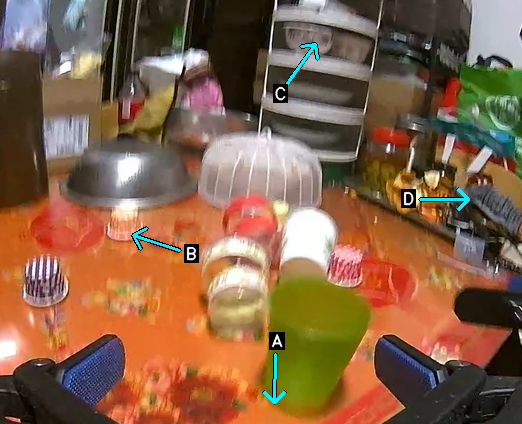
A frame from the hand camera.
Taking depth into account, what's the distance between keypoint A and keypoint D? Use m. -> 0.574 metres
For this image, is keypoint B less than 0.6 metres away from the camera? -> yes
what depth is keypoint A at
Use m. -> 0.284 metres
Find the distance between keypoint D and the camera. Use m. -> 0.668 metres
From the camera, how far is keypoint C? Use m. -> 0.735 metres
